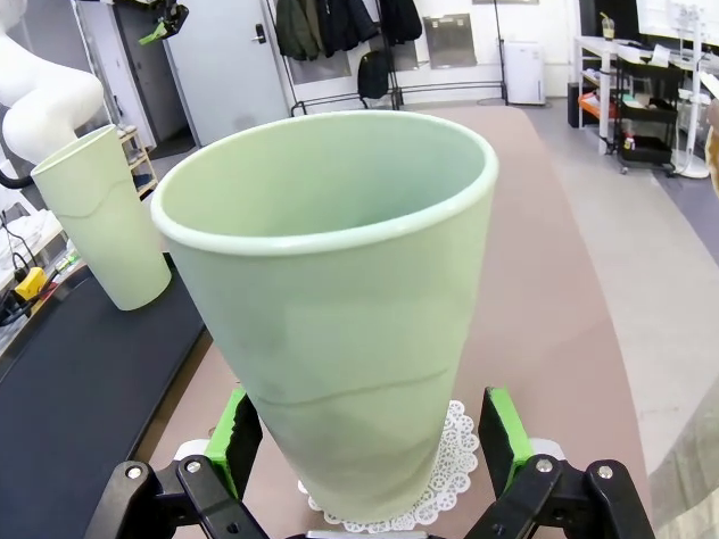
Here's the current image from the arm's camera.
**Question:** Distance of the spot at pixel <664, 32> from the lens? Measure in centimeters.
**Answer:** 163 cm

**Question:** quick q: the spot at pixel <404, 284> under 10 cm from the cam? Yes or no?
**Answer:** yes

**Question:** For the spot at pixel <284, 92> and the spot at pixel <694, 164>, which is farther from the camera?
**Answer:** the spot at pixel <284, 92>

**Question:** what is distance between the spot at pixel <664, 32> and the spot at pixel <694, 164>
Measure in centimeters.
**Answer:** 86 cm

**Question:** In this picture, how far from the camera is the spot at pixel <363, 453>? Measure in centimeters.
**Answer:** 12 cm

